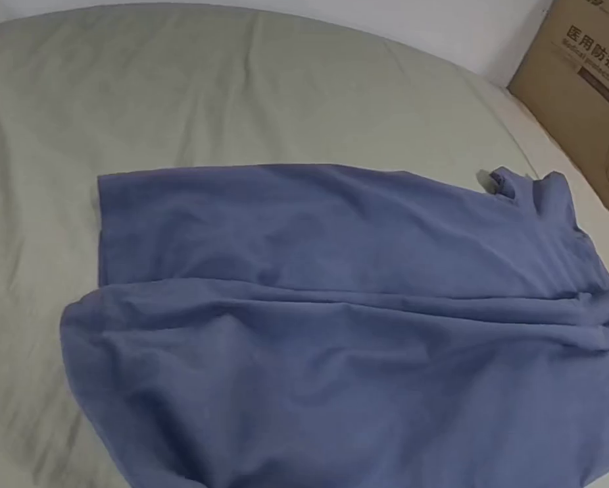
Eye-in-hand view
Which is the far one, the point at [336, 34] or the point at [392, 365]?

the point at [336, 34]

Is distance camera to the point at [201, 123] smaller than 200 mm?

no

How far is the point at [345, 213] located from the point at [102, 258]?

about 183 mm

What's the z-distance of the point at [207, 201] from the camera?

about 266 mm

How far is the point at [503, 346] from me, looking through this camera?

about 258 mm

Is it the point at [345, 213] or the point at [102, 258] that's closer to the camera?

the point at [102, 258]

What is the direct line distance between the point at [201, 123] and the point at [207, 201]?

about 127 mm

